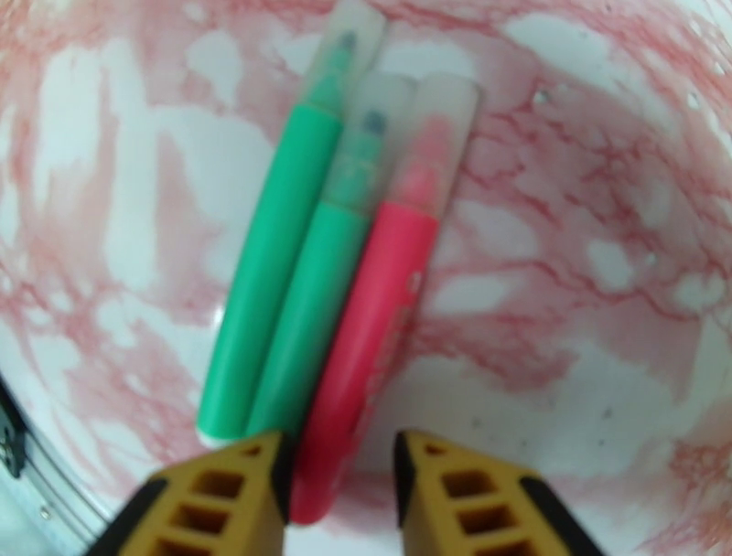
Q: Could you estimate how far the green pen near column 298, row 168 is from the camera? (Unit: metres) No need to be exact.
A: 0.09 metres
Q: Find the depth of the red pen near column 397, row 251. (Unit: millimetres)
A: 88 millimetres
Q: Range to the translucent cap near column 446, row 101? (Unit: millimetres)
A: 95 millimetres
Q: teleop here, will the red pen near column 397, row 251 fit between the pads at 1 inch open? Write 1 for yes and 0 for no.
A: 1
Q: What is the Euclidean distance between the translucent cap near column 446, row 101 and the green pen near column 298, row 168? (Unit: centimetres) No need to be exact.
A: 4 centimetres
